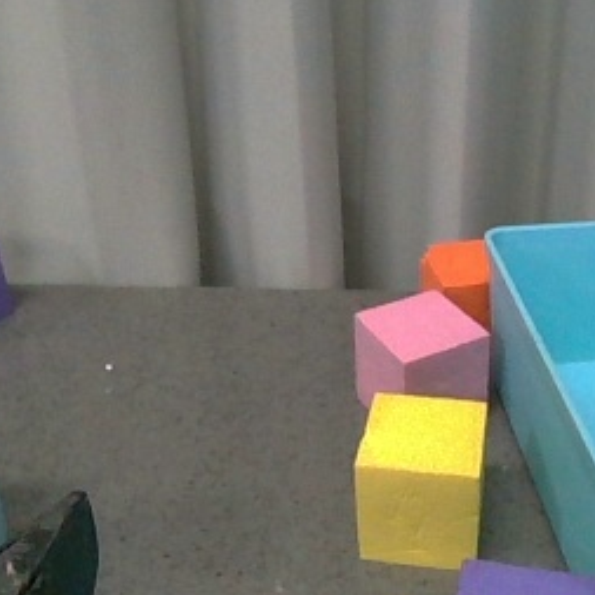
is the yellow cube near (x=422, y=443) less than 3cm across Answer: No
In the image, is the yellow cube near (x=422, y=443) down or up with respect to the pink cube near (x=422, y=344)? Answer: down
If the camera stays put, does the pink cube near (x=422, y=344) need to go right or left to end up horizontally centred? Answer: left
